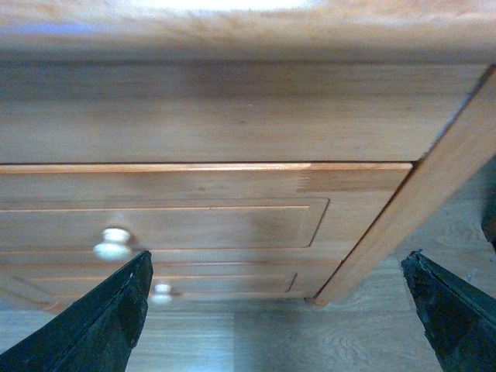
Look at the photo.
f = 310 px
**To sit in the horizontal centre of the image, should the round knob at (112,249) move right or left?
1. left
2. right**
2

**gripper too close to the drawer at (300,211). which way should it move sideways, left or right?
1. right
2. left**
2

